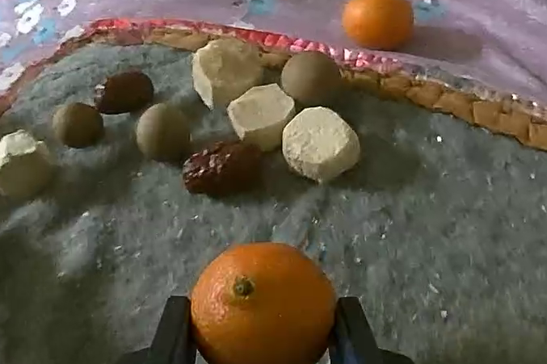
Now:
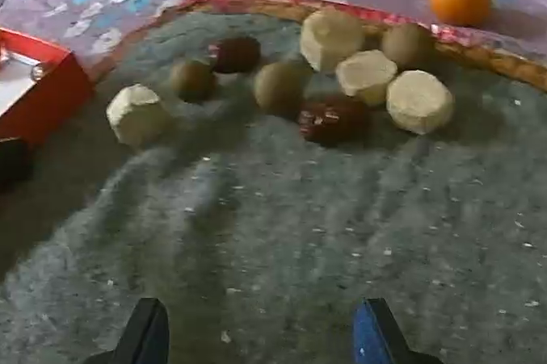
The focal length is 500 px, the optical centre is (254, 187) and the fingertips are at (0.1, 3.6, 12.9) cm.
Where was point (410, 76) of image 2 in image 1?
[310, 114]
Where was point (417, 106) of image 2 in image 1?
[314, 151]
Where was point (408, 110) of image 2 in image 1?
[303, 155]
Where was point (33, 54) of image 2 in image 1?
out of view
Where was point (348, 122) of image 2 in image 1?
[236, 170]
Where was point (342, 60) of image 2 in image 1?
[234, 98]
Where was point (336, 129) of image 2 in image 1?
[221, 179]
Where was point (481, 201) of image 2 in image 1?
[388, 261]
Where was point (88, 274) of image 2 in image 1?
out of view
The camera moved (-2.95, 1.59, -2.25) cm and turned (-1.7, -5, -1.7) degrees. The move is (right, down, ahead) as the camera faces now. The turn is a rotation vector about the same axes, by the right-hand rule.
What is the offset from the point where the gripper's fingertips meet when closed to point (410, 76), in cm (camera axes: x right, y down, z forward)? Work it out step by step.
Same point in image 1: (310, 114)
Lens distortion: too large to triangulate
Depth ≈ 20.2 cm
Right of the camera ≈ 6.7 cm
Down from the camera ≈ -4.7 cm
Offset = (right, down, depth) - fingertips = (6.7, -4.7, 20.2) - (0.1, 3.6, 12.9) = (6.6, -8.3, 7.3) cm
Would closing now pinch that exact spot? no
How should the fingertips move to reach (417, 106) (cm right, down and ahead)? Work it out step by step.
Same point in image 1: (314, 151)
Lens distortion: too large to triangulate
Depth ≈ 19.3 cm
Right of the camera ≈ 6.6 cm
Down from the camera ≈ -3.3 cm
Offset = (right, down, depth) - fingertips = (6.6, -3.3, 19.3) - (0.1, 3.6, 12.9) = (6.5, -6.9, 6.4) cm
Would closing now pinch that exact spot? no
